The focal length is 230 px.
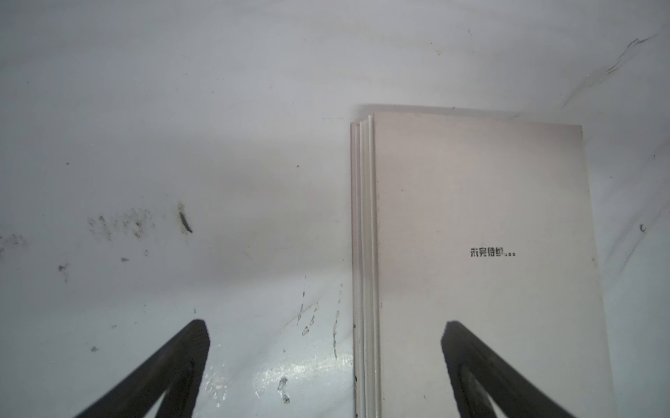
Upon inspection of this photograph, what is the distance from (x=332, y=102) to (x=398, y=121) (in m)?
0.055

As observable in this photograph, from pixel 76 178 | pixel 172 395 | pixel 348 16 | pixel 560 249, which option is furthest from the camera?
pixel 348 16

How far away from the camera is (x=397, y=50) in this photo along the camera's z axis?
0.691 ft

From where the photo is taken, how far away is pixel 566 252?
17.9 cm

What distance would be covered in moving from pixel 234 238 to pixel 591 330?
27.2cm

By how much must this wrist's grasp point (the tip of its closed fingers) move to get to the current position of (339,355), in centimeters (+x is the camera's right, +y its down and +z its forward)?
(0.5, 5.2, 7.3)

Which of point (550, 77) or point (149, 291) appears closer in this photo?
point (149, 291)

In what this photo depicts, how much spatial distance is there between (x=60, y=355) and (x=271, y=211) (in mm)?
138

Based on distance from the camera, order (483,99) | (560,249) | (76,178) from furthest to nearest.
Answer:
(483,99) → (560,249) → (76,178)

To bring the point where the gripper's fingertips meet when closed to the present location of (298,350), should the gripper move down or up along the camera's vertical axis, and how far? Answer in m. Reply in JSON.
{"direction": "down", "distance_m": 0.045}

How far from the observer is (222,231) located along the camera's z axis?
160 mm

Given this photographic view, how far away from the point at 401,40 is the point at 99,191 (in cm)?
25.4

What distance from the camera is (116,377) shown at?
13.7cm

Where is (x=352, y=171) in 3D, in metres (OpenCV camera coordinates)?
(0.016, -0.024, 0.187)

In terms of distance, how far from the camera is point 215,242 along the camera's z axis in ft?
0.519

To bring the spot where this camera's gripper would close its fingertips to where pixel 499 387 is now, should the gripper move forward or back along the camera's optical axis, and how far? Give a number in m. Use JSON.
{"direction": "back", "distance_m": 0.029}

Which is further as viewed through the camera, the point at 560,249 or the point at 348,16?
the point at 348,16

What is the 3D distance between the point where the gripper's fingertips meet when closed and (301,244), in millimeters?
82

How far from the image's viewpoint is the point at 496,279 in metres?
0.165

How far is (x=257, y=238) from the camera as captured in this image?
16.5 cm

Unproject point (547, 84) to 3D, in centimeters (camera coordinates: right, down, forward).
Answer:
(23.7, -12.3, 25.7)

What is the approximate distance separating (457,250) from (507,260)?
4.0 centimetres

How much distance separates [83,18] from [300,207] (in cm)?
18.2

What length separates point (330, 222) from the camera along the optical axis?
7.03 inches

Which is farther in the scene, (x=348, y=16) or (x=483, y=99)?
(x=483, y=99)

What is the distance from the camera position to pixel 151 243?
14.9cm

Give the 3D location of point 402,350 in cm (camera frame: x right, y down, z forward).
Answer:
(4.5, 8.9, 15.2)
